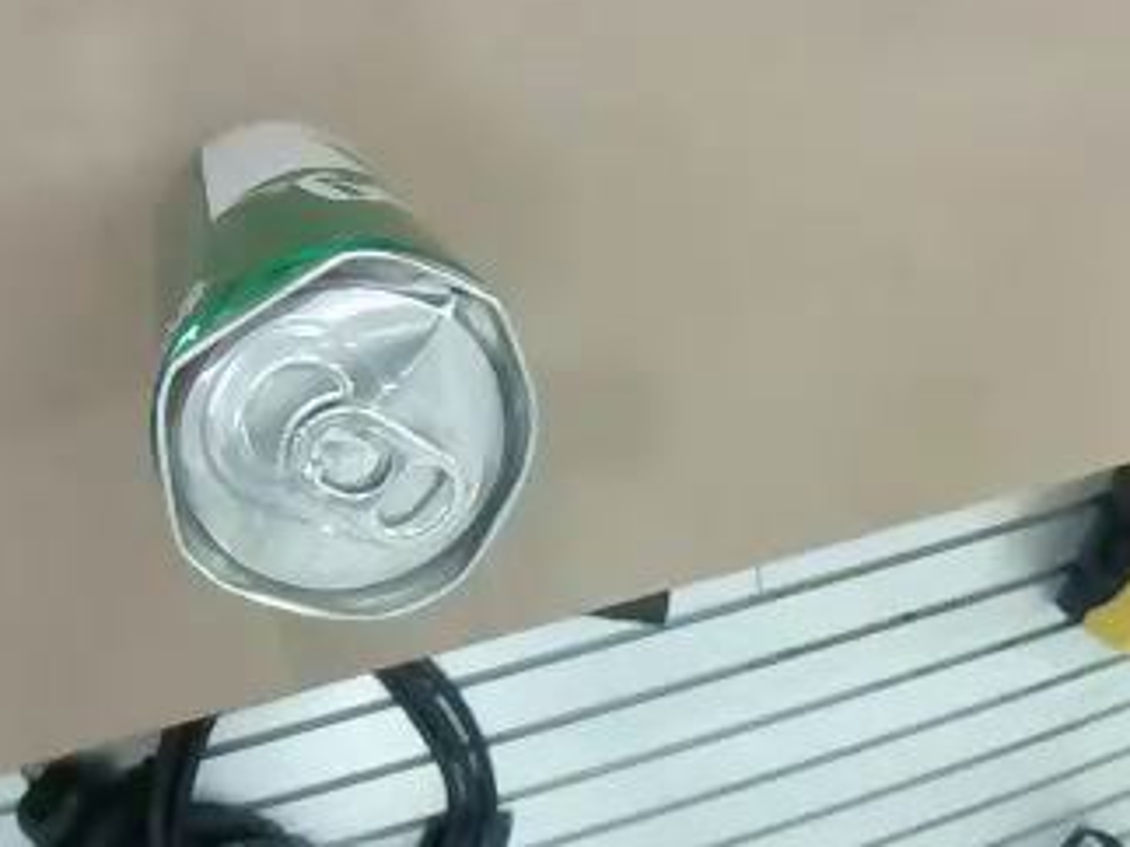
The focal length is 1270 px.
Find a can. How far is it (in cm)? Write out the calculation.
Pixel: (341, 411)
Endpoints: (164, 361), (531, 383)
Size in the image = √((531 - 164)² + (383 - 361)²) = 368 px
Real size ≈ 4.7 cm
Distance = focal length × real size / size in the image = 1270 × 4.7 / 368 = 16.2 cm
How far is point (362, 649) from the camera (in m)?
0.33
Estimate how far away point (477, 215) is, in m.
0.28
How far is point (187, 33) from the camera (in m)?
0.25
